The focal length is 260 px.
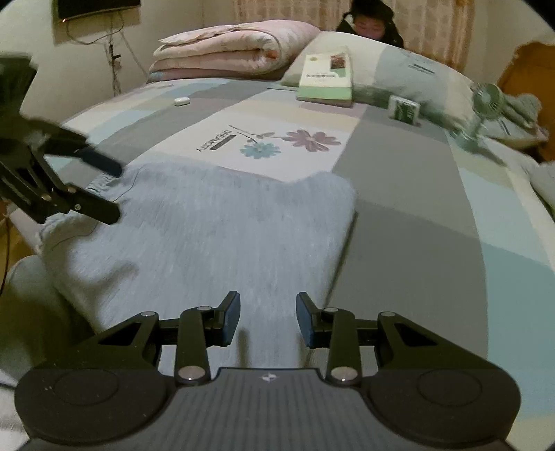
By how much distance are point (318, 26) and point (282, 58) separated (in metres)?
1.64

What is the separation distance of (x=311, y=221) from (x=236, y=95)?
0.66 m

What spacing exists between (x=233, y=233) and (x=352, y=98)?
687 mm

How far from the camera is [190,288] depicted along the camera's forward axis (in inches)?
8.78

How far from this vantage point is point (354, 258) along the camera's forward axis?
0.852 ft

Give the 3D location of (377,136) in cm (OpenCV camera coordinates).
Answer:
(23.5, -22.3, 49.7)

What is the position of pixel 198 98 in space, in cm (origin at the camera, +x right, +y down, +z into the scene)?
(-23.8, -46.8, 74.3)

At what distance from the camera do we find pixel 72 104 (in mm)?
1199

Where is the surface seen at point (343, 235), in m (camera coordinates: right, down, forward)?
(0.078, -0.004, 0.266)

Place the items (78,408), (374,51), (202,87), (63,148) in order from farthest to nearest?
(202,87) > (374,51) > (63,148) > (78,408)

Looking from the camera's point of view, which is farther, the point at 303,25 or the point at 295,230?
the point at 303,25

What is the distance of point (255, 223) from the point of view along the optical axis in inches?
11.12

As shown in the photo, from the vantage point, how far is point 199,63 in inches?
40.11

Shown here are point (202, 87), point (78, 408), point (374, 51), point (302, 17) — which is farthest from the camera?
point (302, 17)

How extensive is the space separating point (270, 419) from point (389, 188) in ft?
1.23

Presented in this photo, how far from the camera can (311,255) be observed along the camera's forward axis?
0.822 ft

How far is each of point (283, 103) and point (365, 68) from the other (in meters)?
0.31

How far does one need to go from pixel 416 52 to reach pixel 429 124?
1.82 m

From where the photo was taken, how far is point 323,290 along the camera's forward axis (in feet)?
0.73

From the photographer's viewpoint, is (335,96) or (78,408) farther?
(335,96)

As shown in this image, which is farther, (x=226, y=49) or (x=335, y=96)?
(x=226, y=49)

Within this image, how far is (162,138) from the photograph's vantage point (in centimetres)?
49.5

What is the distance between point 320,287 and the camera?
0.23m
